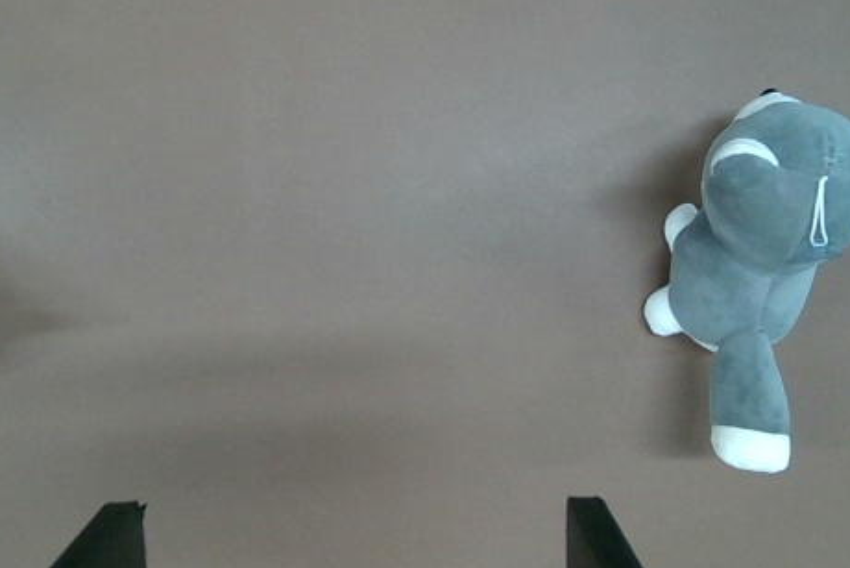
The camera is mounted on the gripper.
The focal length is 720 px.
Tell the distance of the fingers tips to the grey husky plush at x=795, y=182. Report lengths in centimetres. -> 41.1 cm.
